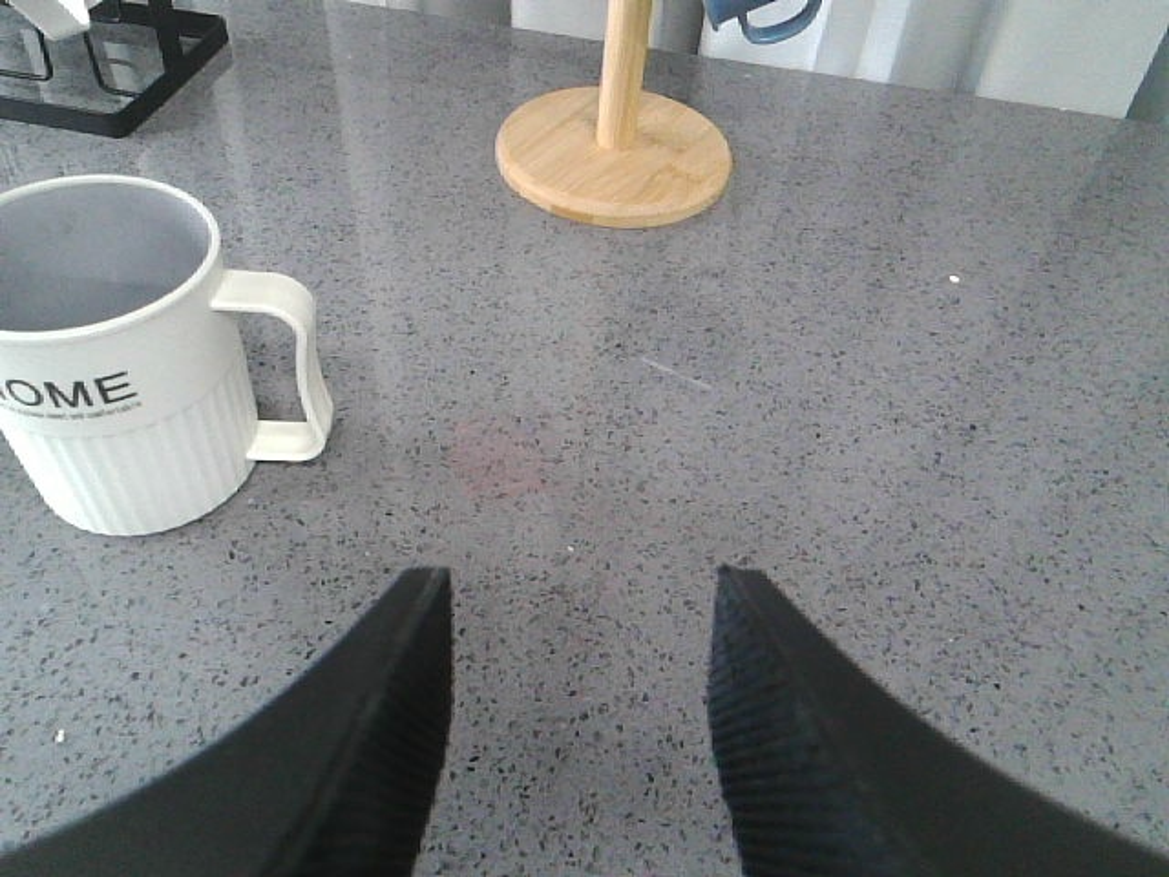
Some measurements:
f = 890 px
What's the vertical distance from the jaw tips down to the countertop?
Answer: 16.1 cm
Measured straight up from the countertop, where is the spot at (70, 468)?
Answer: 3.7 cm
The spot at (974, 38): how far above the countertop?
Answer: 3.1 cm
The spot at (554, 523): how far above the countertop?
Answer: 0.0 cm
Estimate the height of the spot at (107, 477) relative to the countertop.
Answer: 3.2 cm
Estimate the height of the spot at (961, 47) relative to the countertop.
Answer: 2.4 cm
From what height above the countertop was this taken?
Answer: 26.9 cm
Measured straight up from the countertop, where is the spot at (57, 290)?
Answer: 6.0 cm
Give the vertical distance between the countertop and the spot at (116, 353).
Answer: 8.4 cm
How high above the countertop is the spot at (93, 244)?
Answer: 7.2 cm
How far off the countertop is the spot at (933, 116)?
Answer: 0.0 cm
